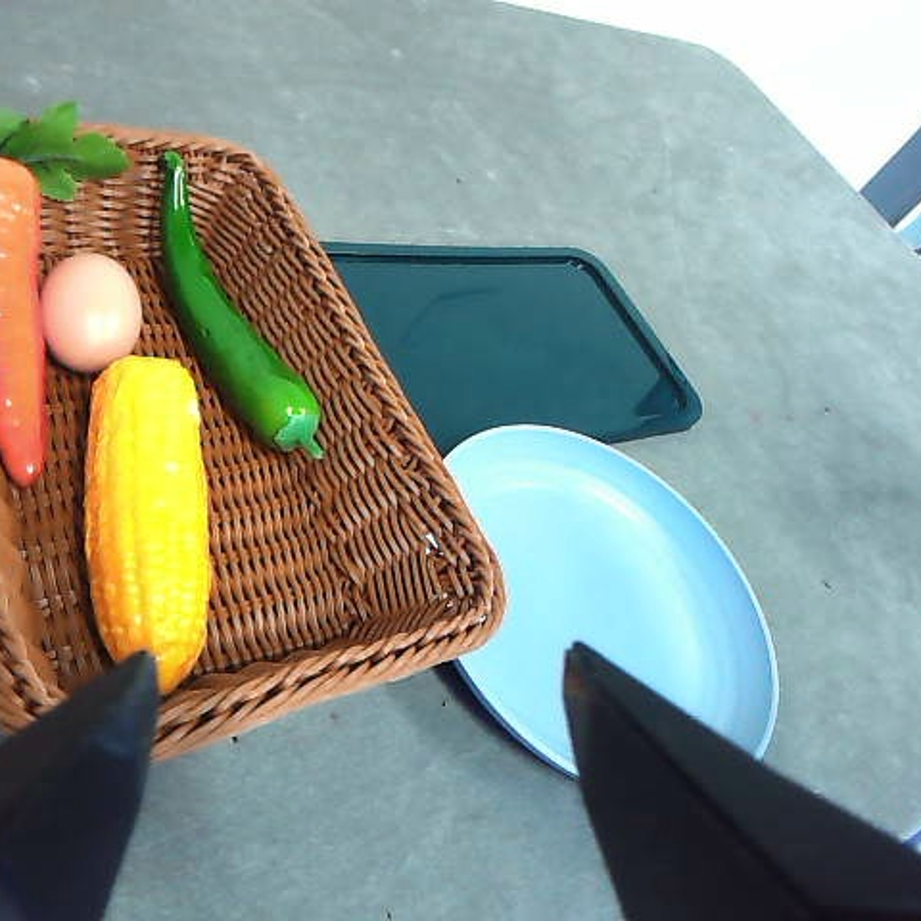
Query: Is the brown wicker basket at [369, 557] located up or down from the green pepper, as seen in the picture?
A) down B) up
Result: A
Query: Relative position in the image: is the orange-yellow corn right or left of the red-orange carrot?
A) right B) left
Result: A
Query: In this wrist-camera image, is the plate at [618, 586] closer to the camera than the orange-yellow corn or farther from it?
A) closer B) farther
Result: B
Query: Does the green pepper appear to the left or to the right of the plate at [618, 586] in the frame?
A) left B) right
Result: A
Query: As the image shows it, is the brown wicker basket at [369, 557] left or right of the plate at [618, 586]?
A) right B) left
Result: B
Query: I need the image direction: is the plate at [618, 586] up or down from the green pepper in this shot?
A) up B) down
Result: B
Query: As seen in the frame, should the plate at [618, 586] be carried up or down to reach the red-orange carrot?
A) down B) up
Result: B
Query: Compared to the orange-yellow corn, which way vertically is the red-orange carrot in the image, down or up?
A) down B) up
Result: B
